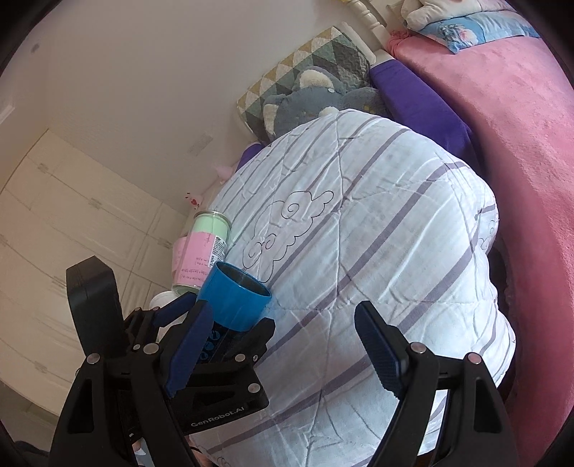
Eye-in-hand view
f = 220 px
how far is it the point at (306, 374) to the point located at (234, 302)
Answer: roughly 84 mm
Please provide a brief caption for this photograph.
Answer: Black gripper above a pale quilt
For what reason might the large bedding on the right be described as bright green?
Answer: It is pink, not green.
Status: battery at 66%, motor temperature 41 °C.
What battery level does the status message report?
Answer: 66%
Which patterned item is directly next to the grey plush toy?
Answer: A cushion with a geometric pattern
